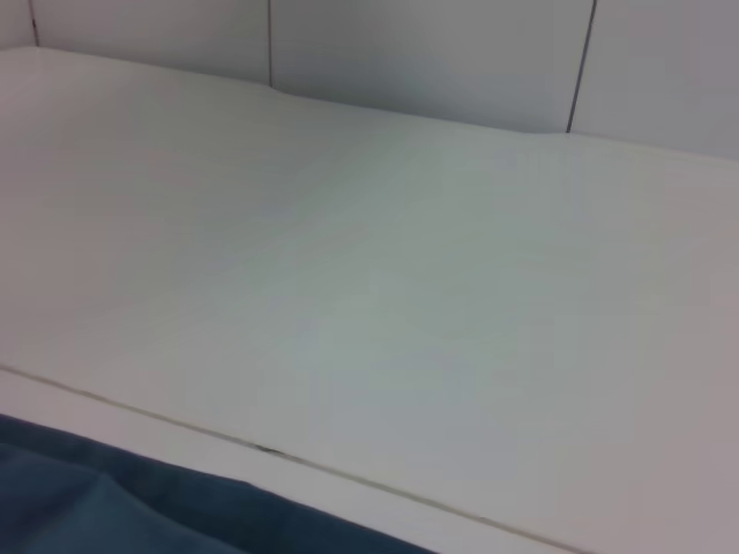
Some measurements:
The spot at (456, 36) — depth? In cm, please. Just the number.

78.9

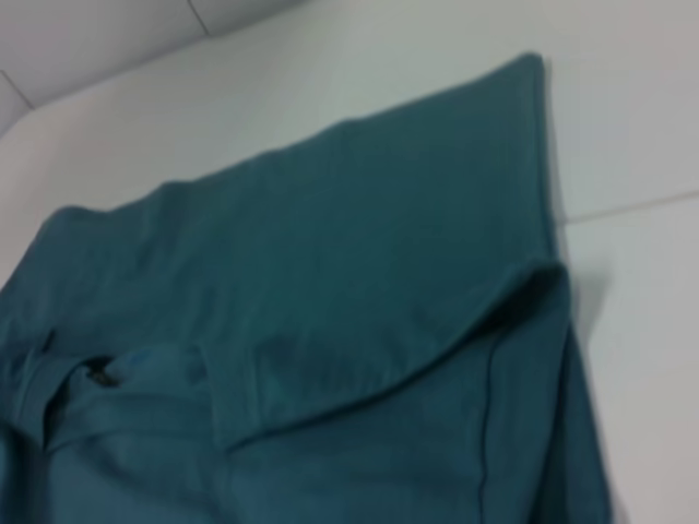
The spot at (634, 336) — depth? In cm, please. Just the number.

29.7

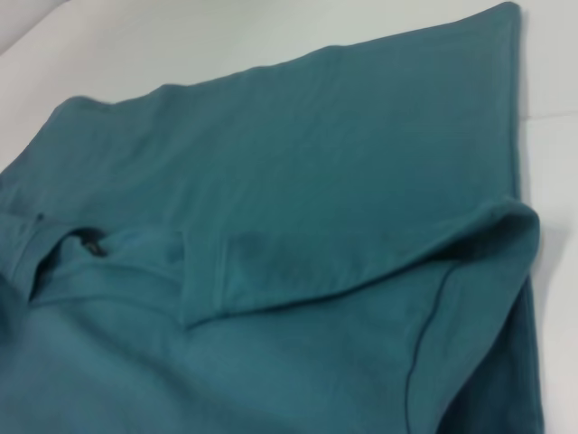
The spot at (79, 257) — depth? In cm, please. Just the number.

42.1

